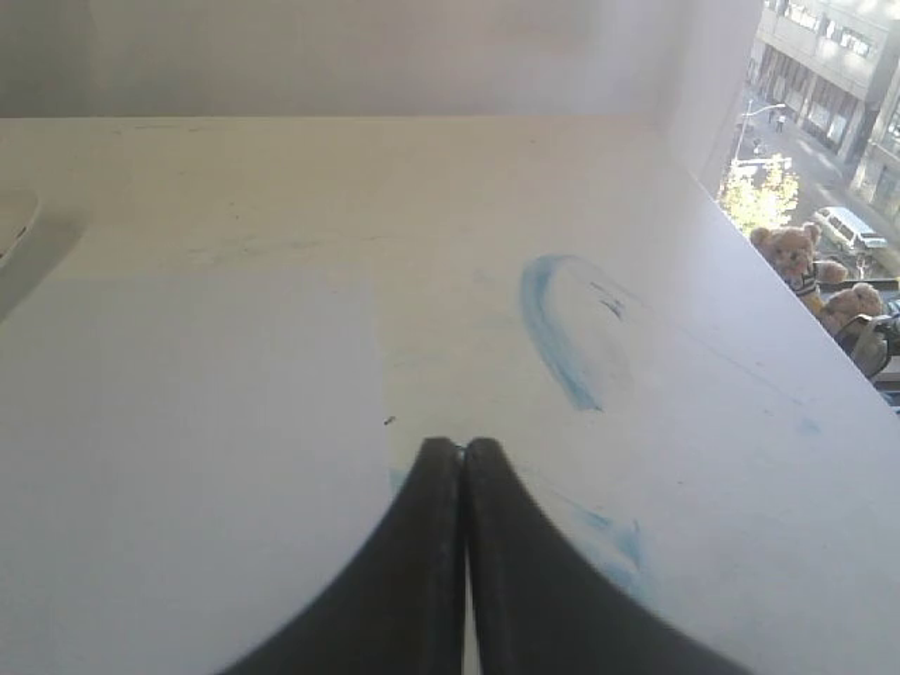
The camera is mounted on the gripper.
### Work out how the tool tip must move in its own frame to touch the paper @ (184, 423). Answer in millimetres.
Left 126 millimeters; down 97 millimeters; forward 197 millimeters.

